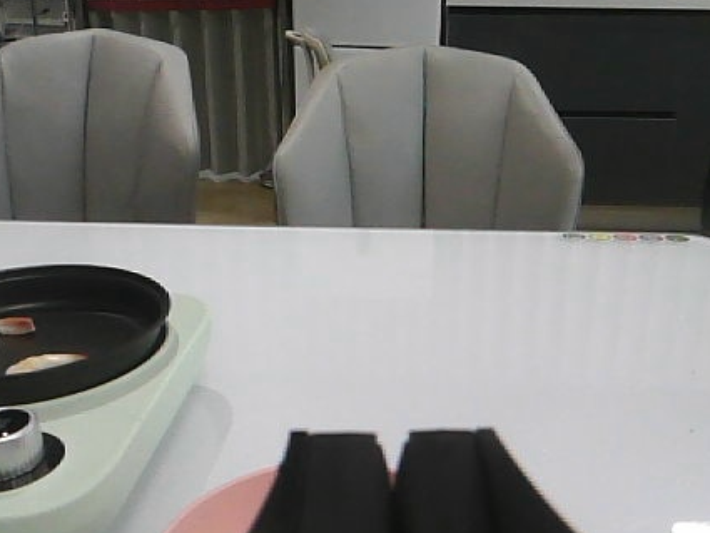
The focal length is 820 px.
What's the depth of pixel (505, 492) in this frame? 9.4 cm.
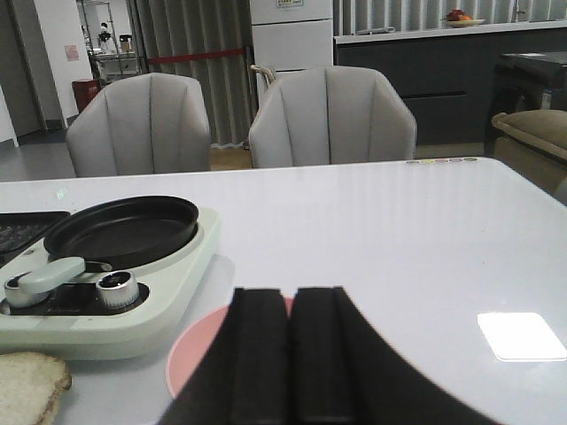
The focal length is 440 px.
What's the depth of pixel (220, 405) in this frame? 7.1 cm.
